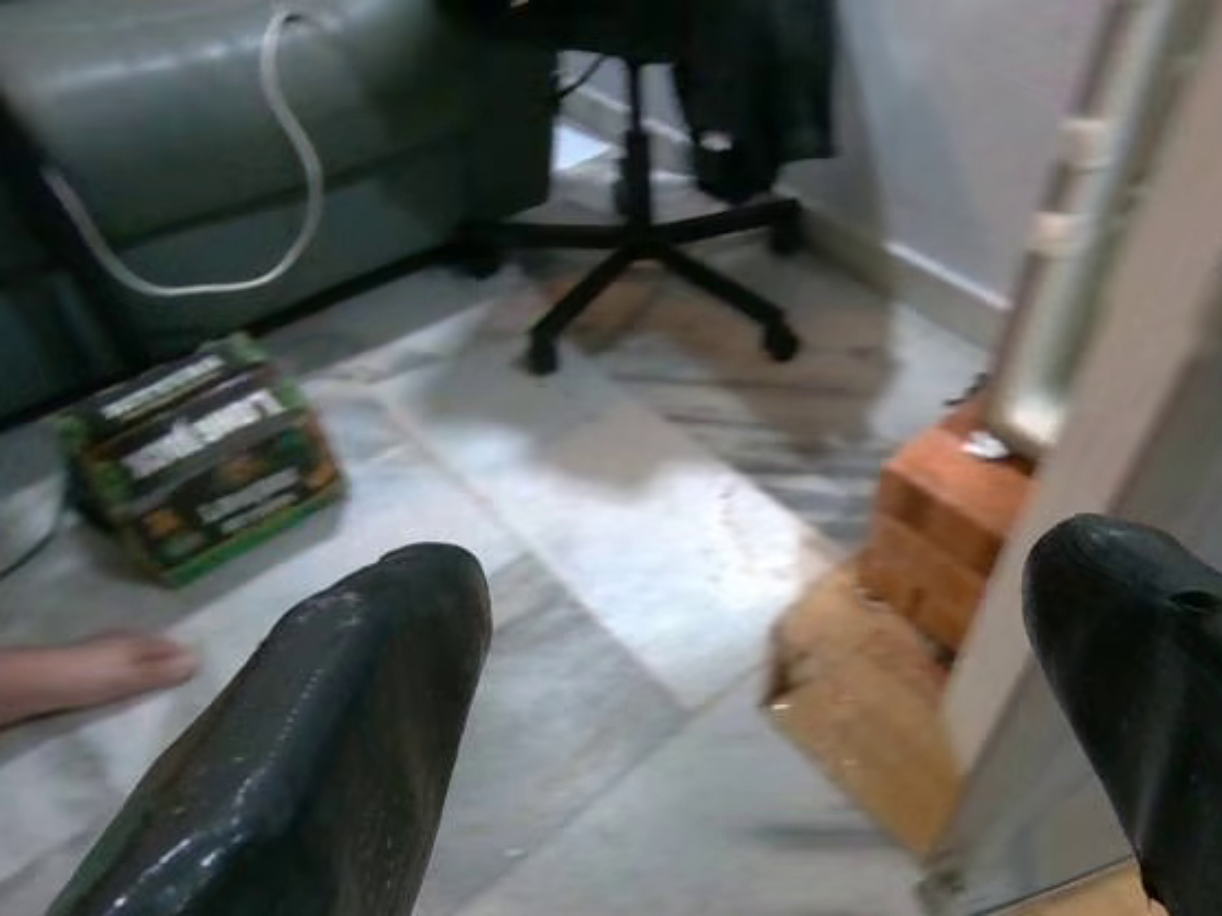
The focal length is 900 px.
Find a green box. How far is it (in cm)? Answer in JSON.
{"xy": [199, 452], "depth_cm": 95.9}
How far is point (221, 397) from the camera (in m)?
1.009
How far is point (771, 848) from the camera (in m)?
0.834
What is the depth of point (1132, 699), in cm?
8.1
